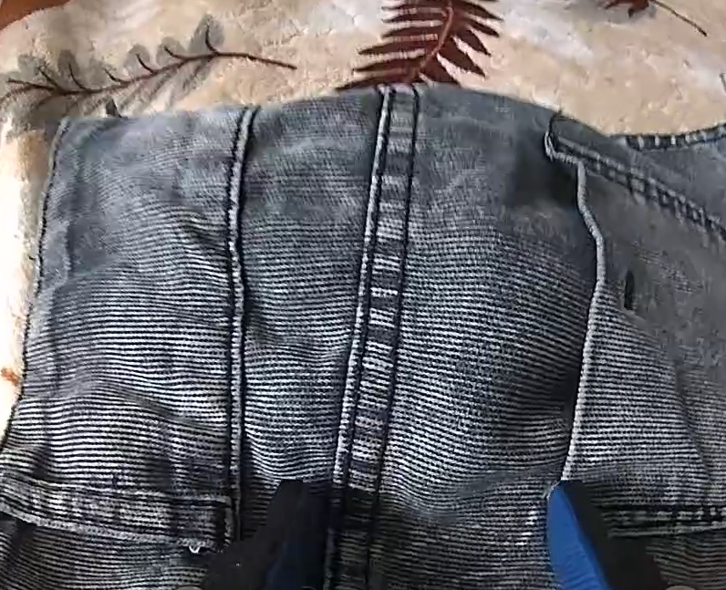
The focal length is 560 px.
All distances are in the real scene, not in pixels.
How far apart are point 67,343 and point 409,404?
90mm

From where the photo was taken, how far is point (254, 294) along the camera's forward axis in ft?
0.420

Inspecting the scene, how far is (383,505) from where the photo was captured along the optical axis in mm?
111

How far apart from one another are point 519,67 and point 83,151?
0.197 m

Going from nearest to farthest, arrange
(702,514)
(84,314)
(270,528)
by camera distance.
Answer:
(270,528) < (702,514) < (84,314)

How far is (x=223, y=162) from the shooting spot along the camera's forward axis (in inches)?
5.48

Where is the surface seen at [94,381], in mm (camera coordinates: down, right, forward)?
(20, -67, 127)

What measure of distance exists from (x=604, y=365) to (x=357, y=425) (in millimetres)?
58

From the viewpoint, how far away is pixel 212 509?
0.108m

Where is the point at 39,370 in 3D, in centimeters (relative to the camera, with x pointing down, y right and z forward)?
(1.8, -8.7, 13.1)

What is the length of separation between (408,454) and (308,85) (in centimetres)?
17.6

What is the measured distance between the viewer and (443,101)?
0.514 ft

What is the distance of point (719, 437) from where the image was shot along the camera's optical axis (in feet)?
0.401

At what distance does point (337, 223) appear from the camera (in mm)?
131

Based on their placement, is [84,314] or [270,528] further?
[84,314]

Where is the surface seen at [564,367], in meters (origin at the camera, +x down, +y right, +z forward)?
(0.016, 0.045, 0.119)

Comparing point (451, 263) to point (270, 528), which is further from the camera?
point (451, 263)

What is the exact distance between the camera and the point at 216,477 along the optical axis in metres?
0.112

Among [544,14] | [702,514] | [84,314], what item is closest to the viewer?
[702,514]

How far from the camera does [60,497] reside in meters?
0.107

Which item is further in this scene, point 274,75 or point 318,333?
point 274,75

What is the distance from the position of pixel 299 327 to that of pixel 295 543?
49mm
